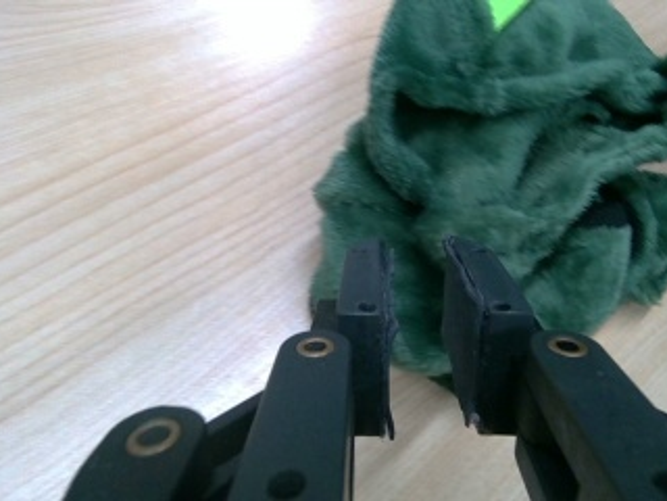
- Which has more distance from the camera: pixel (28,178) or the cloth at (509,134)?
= pixel (28,178)
